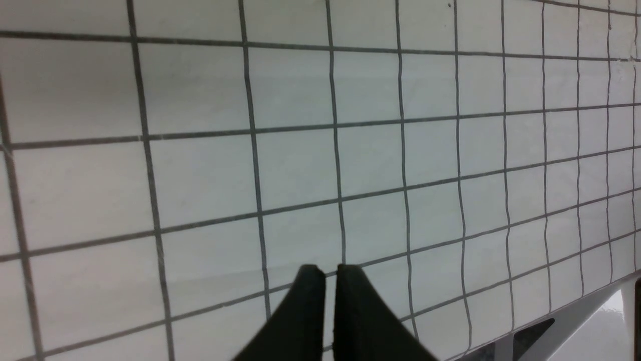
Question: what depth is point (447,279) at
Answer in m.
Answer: 0.29 m, roughly.

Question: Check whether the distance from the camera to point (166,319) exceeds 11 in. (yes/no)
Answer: no

